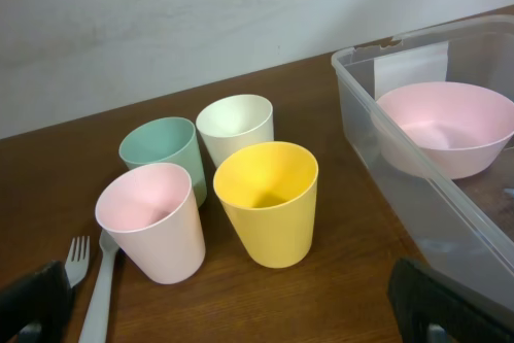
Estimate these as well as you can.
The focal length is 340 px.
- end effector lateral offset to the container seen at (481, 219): right 131 millimetres
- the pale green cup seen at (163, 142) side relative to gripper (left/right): left
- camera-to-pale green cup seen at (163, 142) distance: 367 millimetres
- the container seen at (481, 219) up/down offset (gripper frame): down 34 millimetres
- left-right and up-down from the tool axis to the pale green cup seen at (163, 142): left 78 millimetres and down 74 millimetres
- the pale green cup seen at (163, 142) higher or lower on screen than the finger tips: higher
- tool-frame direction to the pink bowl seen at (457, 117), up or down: down
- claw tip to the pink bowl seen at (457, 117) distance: 359 millimetres
